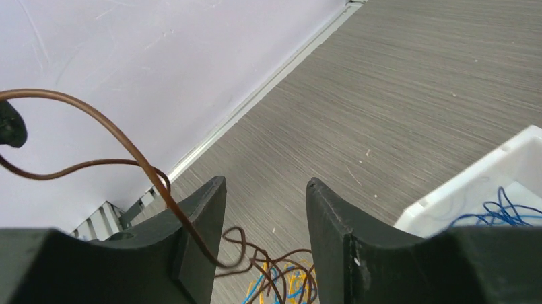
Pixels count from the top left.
Operator: Measure how far the shallow white plastic tray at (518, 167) is from the gripper's fingertips.
Robot: 283 millimetres
